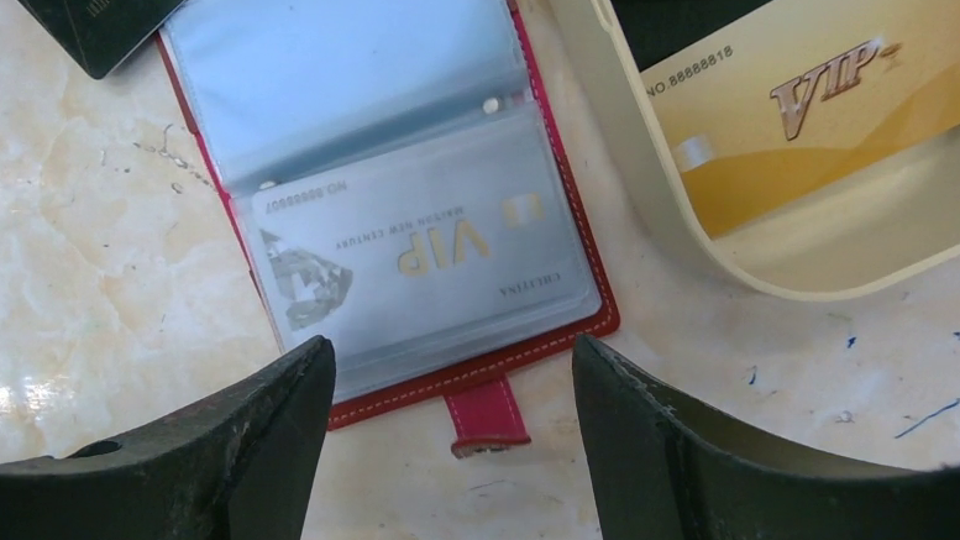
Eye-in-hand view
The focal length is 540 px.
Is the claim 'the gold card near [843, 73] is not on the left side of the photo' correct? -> yes
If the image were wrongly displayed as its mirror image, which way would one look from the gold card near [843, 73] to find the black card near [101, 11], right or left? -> right
